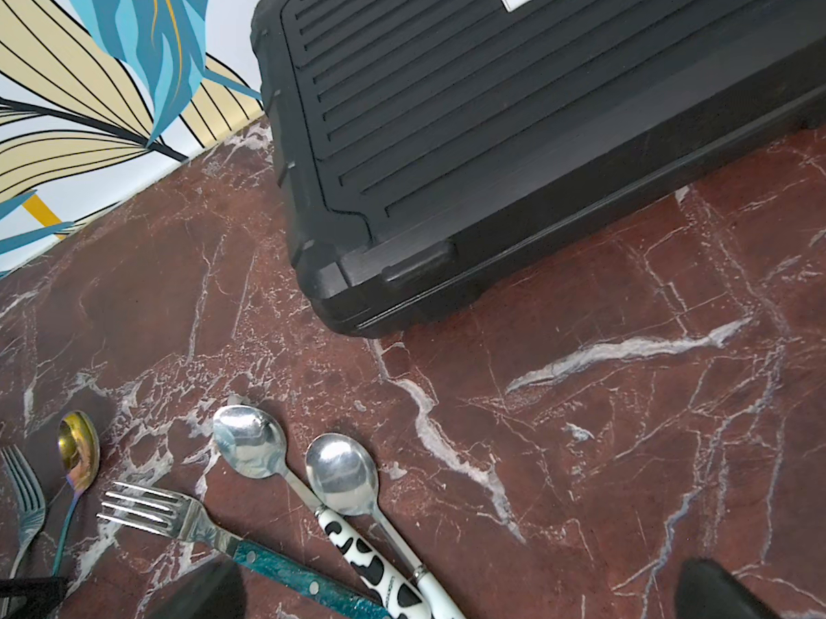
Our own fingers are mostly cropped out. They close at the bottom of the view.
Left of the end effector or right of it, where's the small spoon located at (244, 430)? Left
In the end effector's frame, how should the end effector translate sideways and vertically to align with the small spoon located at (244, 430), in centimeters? 13.2 cm left, then 9.6 cm down
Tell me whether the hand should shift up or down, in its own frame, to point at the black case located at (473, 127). Up
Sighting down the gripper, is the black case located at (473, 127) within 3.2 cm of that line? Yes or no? No
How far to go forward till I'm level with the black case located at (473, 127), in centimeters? 19.4 cm
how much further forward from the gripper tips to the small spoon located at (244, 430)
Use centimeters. 16.2 cm
